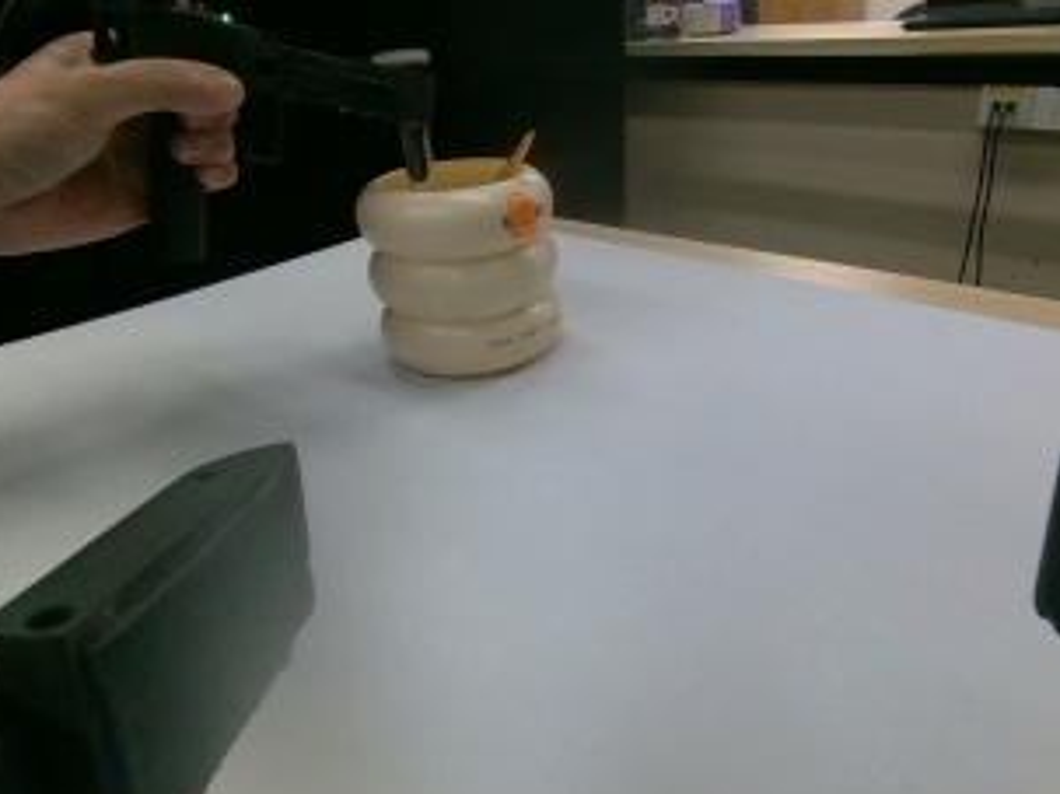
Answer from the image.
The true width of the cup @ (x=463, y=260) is 0.097 m.
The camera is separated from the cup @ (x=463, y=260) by 0.377 m.
